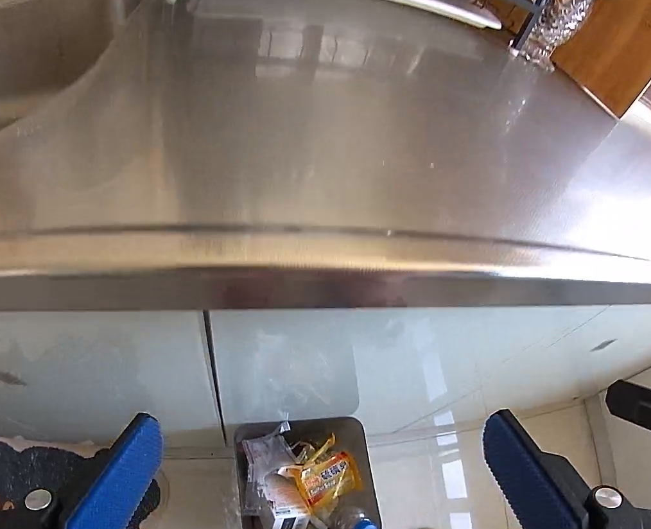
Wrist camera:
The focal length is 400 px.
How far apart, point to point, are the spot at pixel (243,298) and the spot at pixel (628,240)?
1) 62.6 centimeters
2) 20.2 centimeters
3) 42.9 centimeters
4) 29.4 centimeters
4) 29.4 centimeters
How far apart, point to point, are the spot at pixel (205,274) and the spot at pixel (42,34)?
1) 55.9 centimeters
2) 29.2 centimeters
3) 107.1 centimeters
1) 55.9 centimeters
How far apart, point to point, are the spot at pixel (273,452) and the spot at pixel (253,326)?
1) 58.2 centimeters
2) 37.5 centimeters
2) 37.5 centimeters
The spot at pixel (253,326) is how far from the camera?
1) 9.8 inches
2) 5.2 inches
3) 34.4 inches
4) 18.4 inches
1) 9.8 inches
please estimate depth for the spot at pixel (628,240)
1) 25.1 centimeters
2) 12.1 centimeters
1) 25.1 centimeters
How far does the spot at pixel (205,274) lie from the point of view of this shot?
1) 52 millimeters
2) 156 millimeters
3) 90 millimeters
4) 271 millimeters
2) 156 millimeters
